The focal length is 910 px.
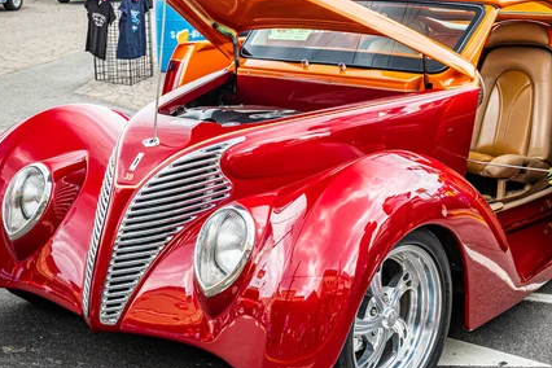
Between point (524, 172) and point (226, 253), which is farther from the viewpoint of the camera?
point (524, 172)

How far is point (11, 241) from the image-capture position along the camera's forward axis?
3803 mm

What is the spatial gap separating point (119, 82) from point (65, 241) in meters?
7.26

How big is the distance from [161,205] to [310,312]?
802mm

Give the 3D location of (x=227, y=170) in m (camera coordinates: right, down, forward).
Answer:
(-0.18, -0.05, 3.44)

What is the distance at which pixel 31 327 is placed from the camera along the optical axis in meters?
4.14

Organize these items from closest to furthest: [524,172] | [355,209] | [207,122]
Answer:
[355,209]
[207,122]
[524,172]

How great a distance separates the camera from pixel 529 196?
15.5 ft

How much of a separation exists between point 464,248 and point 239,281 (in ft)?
3.23

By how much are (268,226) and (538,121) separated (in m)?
2.27

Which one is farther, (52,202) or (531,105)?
(531,105)

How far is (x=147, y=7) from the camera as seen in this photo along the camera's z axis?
11207 millimetres

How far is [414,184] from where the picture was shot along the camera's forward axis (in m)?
3.37

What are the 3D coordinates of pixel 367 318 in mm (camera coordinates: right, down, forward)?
(342, 502, 3405)

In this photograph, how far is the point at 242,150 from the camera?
343 centimetres

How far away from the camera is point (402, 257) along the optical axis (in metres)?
3.44

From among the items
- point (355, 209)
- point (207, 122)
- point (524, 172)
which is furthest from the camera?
point (524, 172)

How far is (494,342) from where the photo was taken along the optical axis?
4.04m

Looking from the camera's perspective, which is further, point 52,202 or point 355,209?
point 52,202

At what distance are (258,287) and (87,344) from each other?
47.7 inches

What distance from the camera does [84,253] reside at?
11.9ft

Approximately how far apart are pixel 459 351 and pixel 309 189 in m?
1.17

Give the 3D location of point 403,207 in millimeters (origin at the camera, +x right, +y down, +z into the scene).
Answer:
(457, 86, 3248)
